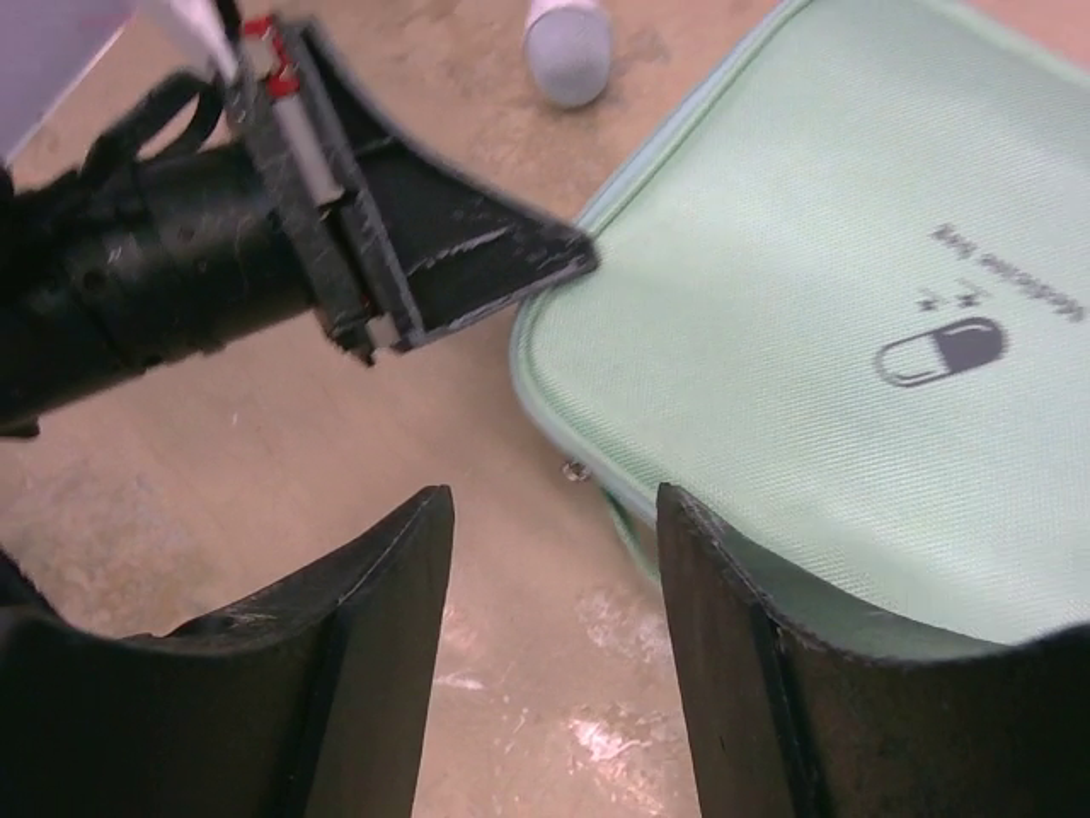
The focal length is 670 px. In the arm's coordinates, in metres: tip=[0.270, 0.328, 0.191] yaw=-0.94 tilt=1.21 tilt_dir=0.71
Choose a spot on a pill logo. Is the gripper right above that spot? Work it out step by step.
Pill logo: at (932, 357)
Going straight down, the gripper lands at: (636, 575)
Gap right in the picture ≈ 0.107 m
Gap up in the picture ≈ 0.055 m
Picture right, in the arm's axes = (cos(yaw), sin(yaw)) = (cos(-0.94), sin(-0.94)) = (0.590, -0.808)
Picture up, in the arm's axes = (-sin(yaw), cos(yaw)) = (0.808, 0.590)
Move = gap right · picture right + gap up · picture up = 0.107 · (0.590, -0.808) + 0.055 · (0.808, 0.590) = (0.108, -0.054) m
Target = tip + move = (0.270, 0.328) + (0.108, -0.054) = (0.378, 0.274) m
Length of the move = √(0.108² + (-0.054)²) = 0.121 m
Lined up (within 0.02 m)? 0.121 ≥ 0.02, so no
